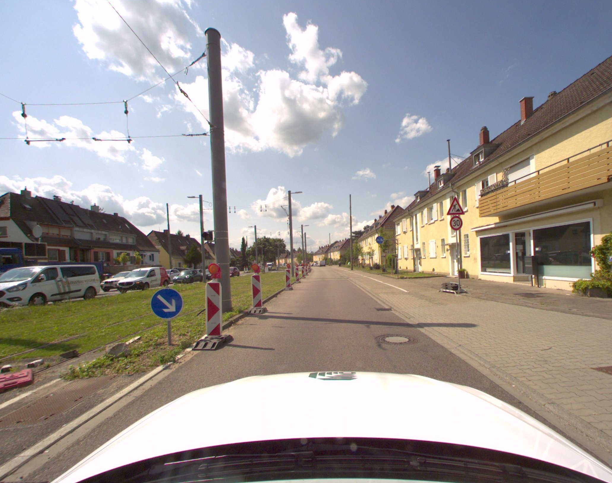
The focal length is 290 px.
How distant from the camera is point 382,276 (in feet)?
77.8

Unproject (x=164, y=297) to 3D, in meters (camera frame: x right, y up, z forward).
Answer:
(-2.69, -1.09, 5.74)

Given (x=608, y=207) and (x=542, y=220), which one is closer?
(x=608, y=207)

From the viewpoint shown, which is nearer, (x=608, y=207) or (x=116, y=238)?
(x=608, y=207)

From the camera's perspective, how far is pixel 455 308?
313 inches

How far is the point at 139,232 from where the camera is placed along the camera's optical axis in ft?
183

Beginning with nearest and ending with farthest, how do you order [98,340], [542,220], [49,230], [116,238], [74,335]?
[98,340]
[74,335]
[542,220]
[49,230]
[116,238]

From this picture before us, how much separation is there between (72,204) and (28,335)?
45116mm

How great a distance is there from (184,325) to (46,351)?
8.38 feet

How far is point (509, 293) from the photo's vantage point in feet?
33.8

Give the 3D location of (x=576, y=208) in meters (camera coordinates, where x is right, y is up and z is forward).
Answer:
(9.57, 1.17, 9.48)

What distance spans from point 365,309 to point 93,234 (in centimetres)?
4531

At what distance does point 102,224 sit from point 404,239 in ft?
148

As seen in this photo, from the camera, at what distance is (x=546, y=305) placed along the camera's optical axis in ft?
25.2

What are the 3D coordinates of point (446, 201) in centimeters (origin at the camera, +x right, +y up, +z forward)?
(1049, 292, 2077)

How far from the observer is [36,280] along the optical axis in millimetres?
14112

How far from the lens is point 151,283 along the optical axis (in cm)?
2278

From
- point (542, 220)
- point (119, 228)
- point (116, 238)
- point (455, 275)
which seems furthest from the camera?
point (119, 228)

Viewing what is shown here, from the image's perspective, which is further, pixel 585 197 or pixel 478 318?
pixel 585 197

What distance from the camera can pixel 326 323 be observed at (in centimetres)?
698

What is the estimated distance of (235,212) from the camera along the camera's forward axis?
97.0ft

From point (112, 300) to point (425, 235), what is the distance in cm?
2317

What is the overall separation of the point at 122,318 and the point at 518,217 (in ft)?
53.8
